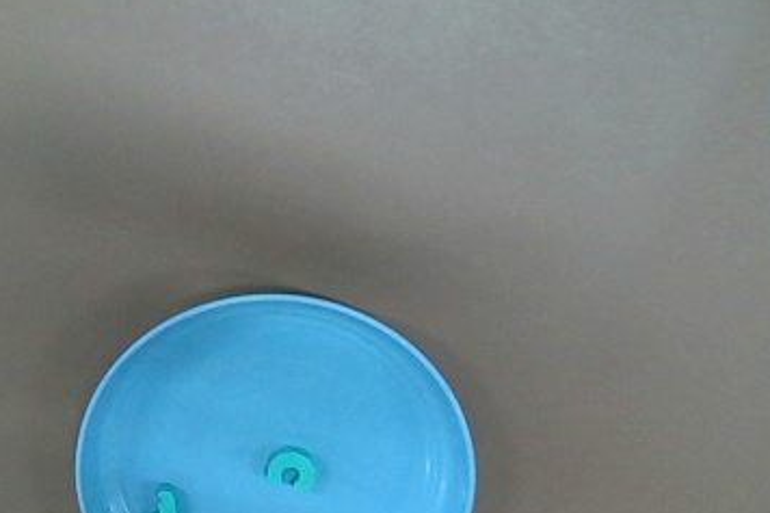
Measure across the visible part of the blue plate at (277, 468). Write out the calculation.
True span: about 19.8 cm
Edge pixels: (76, 472), (474, 472)
Span in the image = 474 - 76 = 398 px
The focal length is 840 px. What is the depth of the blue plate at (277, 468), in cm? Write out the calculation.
Distance from the camera = focal length * true span / span in the image = 840 * 19.8 / 398 = 41.8 cm
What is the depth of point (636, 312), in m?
0.408
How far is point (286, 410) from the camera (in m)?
0.427
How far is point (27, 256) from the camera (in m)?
0.408
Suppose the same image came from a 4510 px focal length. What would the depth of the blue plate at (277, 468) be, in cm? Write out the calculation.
Distance from the camera = focal length * true span / span in the image = 4510 * 19.8 / 398 = 224.4 cm
